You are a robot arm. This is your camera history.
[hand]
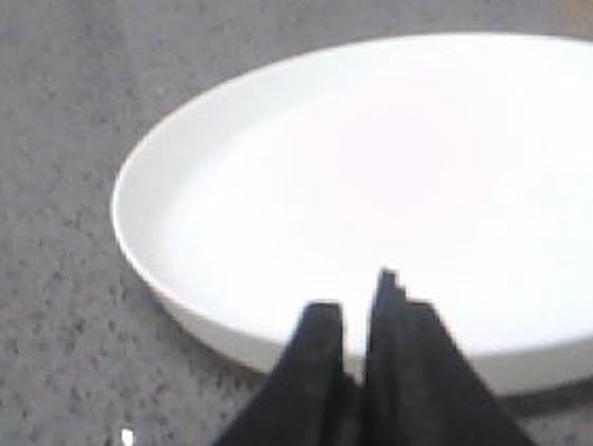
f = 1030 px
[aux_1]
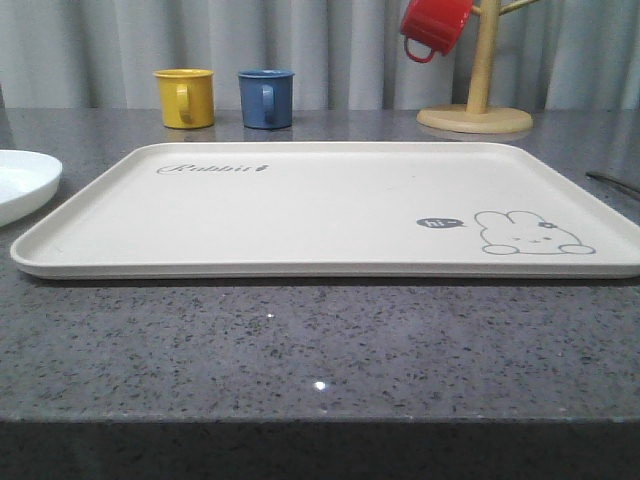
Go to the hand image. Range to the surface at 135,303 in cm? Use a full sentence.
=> The surface at 135,303 lies at roughly 28.2cm from the camera.
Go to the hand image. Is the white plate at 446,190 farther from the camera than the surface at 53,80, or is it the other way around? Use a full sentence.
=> Measured from the camera, the farther of the white plate at 446,190 and the surface at 53,80 is the surface at 53,80.
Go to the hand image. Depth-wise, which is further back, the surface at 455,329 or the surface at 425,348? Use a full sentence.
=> Of the surface at 455,329 and the surface at 425,348, the camera is farther from the surface at 455,329.
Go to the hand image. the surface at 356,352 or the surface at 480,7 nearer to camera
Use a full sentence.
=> The nearer to the camera, of the surface at 356,352 and the surface at 480,7, is the surface at 356,352.
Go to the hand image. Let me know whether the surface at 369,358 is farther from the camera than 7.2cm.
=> yes
